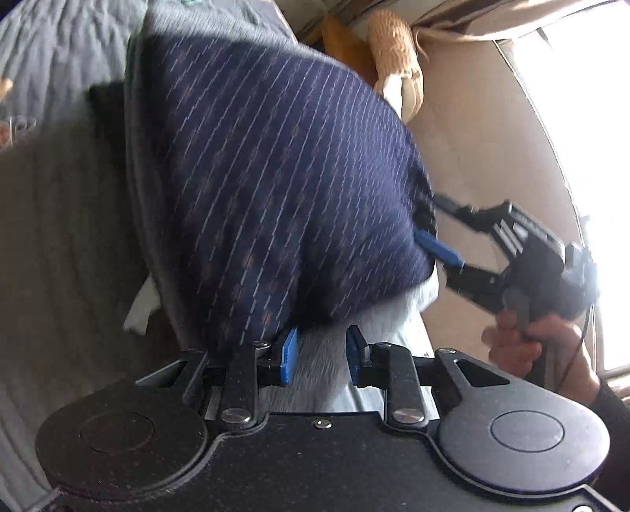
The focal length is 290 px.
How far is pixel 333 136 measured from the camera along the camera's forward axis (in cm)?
18.5

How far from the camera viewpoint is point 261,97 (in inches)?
6.06

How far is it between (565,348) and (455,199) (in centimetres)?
101.7

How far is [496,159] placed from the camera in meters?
0.943

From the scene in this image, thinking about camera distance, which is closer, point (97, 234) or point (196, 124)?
point (196, 124)

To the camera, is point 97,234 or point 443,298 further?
point 443,298

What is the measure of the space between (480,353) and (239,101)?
143.4 cm

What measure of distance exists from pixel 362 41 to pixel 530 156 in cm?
78.2

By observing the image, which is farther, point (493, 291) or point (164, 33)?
point (493, 291)

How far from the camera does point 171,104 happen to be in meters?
0.125

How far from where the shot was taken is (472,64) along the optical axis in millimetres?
858

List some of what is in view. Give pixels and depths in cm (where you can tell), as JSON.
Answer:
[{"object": "navy garment", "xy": [275, 189]}, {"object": "woven basket", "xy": [390, 43], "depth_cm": 71.4}]

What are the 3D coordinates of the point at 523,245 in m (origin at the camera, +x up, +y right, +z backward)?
(0.015, 0.179, -0.219)

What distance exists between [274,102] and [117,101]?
25.0 cm

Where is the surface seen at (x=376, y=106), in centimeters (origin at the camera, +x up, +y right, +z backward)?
(17.1, 5.9, -28.8)

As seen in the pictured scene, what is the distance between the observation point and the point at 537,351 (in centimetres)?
18.7

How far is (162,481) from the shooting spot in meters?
0.037

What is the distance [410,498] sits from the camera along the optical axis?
0.124 ft
